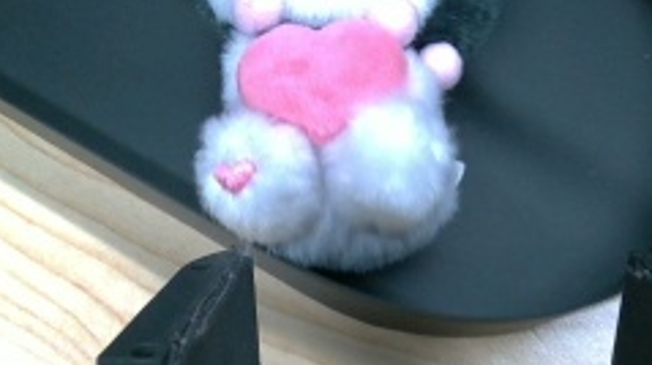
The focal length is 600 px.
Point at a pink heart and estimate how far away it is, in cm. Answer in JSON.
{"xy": [315, 72], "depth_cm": 10.7}
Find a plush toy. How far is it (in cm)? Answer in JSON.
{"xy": [328, 167], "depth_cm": 10.7}
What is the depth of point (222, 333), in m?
0.084
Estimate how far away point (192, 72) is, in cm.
16.0
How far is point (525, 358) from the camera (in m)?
0.151
